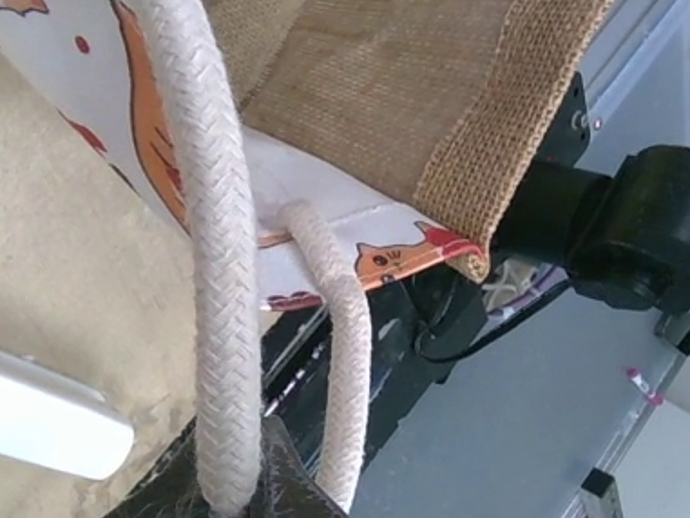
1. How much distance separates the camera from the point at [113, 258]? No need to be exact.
29cm
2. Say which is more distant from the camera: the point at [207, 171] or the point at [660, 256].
the point at [660, 256]
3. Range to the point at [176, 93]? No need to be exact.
9cm
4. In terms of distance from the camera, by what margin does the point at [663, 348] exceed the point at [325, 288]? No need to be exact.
71cm
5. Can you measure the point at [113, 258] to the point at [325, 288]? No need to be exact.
16cm
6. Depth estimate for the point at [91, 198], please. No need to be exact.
27cm
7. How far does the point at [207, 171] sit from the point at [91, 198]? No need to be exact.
20cm
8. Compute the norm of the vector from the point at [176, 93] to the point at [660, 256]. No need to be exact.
34cm
